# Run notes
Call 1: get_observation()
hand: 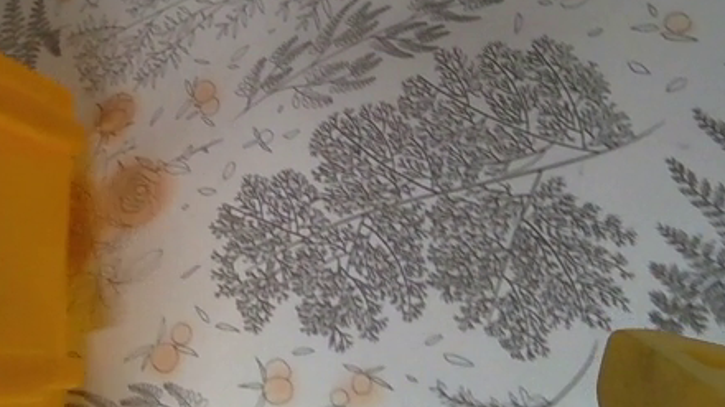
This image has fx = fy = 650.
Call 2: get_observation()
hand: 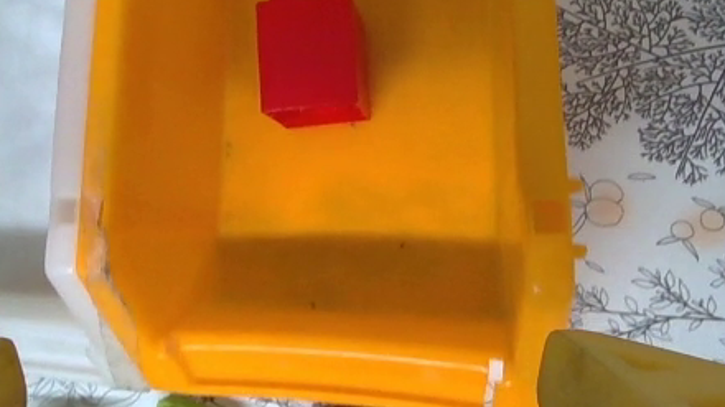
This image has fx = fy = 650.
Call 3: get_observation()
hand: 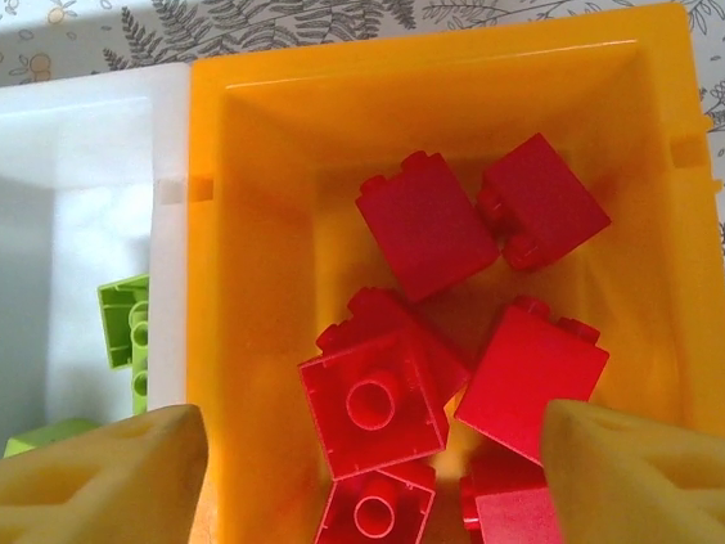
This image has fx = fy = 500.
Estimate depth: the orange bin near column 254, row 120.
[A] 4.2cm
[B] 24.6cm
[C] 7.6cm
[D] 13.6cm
[D] 13.6cm
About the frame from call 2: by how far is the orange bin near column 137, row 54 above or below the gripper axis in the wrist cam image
1.0cm up.
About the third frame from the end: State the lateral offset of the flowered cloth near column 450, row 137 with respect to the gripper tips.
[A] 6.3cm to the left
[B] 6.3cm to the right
[B] 6.3cm to the right
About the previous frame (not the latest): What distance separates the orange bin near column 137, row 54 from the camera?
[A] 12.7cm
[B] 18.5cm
[B] 18.5cm
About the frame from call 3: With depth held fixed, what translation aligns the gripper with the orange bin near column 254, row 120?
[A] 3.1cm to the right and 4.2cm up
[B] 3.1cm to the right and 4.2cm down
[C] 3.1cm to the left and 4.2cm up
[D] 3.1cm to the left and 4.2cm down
[C] 3.1cm to the left and 4.2cm up
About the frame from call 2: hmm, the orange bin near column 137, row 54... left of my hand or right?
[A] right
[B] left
[B] left
